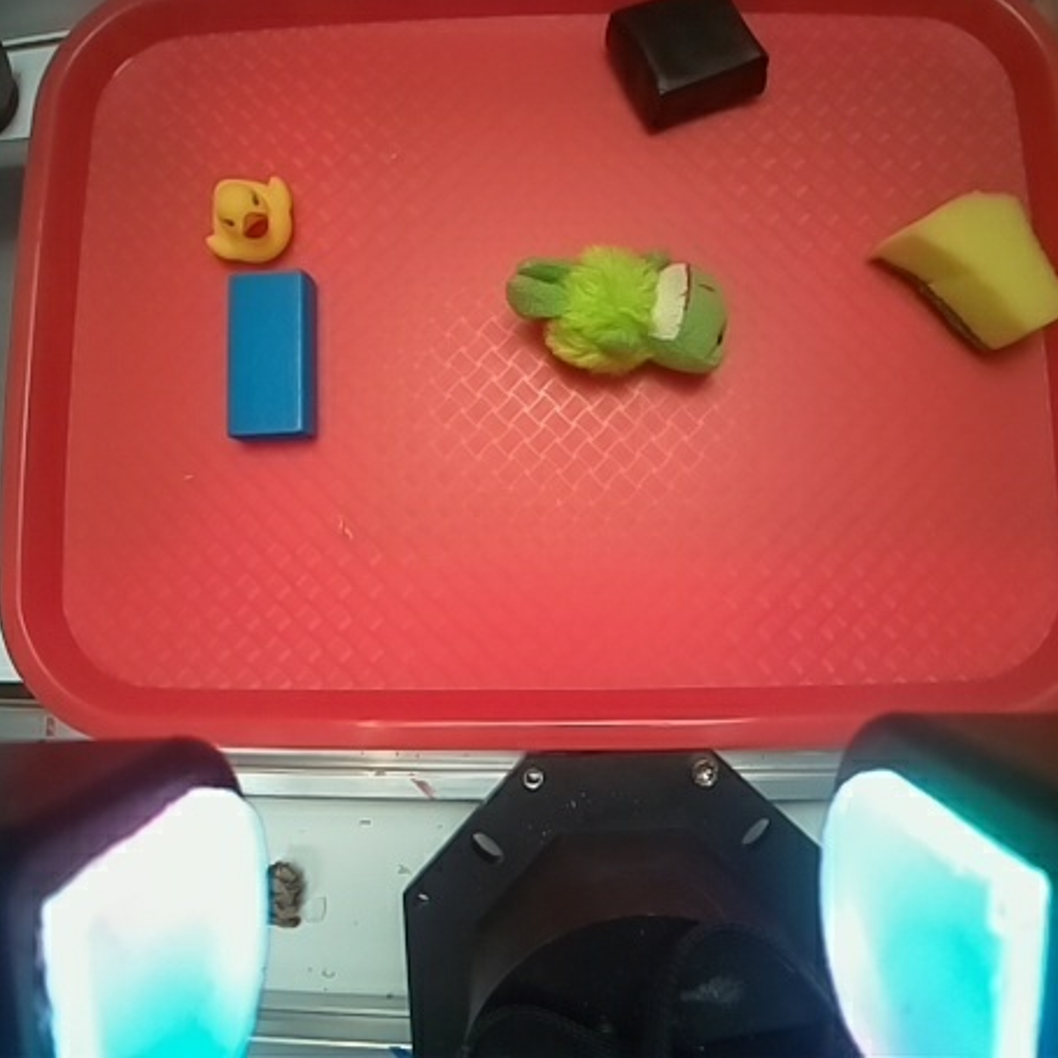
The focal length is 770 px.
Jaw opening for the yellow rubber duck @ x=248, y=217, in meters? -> Roughly 0.029m.
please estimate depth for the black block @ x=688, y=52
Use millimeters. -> Roughly 276mm.
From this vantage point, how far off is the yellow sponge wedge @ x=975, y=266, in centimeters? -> Roughly 25.5cm.
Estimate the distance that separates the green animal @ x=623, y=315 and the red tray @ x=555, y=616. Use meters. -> Roughly 0.110m.
